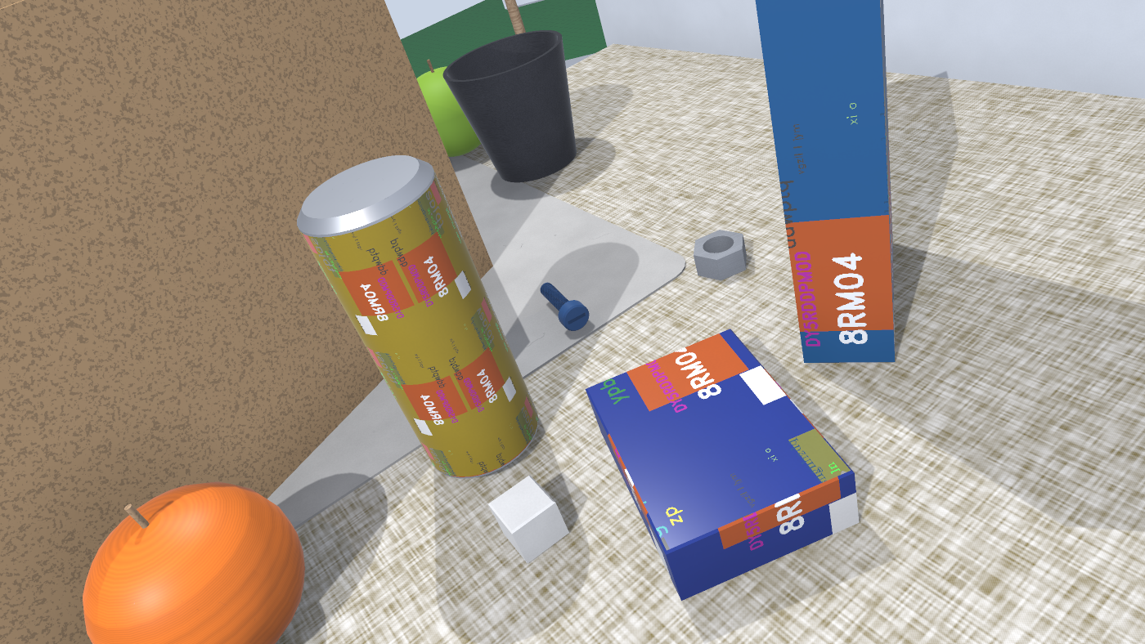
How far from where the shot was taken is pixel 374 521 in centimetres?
32.8

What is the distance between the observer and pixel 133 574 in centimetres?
24.7

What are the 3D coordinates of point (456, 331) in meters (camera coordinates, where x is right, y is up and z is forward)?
(-0.044, -0.004, 0.285)

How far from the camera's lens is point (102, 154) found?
282mm

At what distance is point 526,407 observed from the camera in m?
0.328

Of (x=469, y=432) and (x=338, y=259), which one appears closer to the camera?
(x=338, y=259)

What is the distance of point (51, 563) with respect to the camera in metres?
0.283

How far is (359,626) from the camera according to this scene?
0.286m

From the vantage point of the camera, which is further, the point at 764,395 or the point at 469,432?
the point at 469,432

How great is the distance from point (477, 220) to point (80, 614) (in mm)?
330

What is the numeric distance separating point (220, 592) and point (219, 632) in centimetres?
1.3

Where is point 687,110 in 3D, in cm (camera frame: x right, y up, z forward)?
(9.0, 16.6, 58.8)

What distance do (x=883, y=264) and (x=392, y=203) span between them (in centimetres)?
18.4

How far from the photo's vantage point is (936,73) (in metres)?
0.512

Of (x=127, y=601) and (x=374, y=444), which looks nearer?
(x=127, y=601)

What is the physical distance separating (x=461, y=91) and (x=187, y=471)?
312 millimetres

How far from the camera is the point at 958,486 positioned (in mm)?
261

